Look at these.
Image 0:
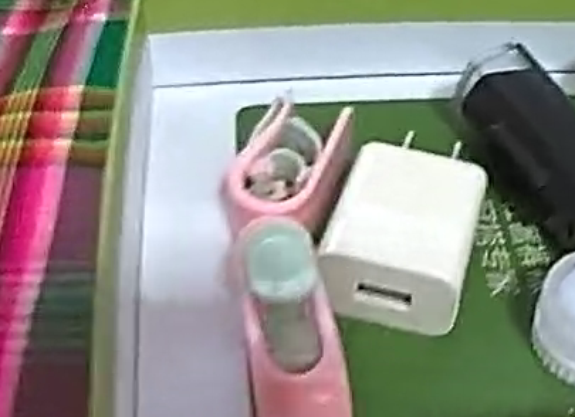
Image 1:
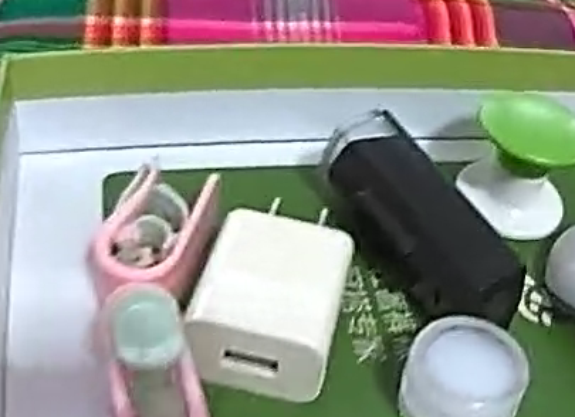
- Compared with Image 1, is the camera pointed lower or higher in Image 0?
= lower
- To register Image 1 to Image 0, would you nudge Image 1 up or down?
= up
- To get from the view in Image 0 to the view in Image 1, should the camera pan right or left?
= right
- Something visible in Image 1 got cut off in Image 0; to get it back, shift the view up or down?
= up
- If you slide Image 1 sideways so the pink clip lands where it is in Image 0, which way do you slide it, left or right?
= right
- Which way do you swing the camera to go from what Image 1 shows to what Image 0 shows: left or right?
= left
